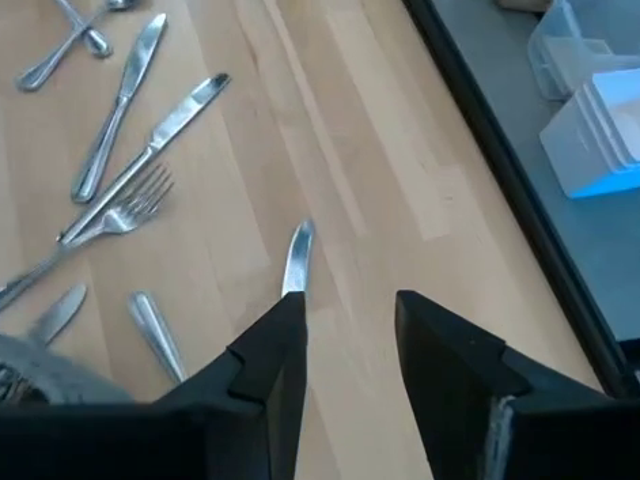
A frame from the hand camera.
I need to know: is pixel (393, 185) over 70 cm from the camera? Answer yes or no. no
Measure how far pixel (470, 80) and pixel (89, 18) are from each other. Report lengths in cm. 39.5
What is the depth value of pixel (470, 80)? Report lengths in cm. 46.7
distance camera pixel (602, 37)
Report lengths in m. 1.691
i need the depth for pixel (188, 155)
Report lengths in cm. 40.0
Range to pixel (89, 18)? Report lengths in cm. 43.1
